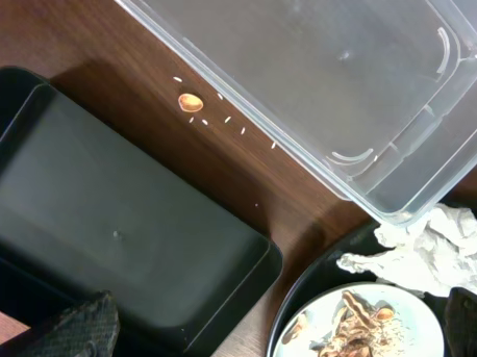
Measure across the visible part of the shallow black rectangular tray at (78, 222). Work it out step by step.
Actual size ≈ 18.0 cm
Opposite edges: (27, 324), (147, 155)
Size in pixels = √((147 − 27)² + (324 − 155)²) = 207 px
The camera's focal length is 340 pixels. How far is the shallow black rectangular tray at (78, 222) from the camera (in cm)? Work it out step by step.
Distance from the camera = focal length × actual size / size in pixels = 340 × 18.0 / 207 = 29.6 cm
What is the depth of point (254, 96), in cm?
30.0
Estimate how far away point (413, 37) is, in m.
0.302
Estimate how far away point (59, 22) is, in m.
0.274
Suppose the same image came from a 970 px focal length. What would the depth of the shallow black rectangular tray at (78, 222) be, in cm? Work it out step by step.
Distance from the camera = focal length × actual size / size in pixels = 970 × 18.0 / 207 = 84.3 cm
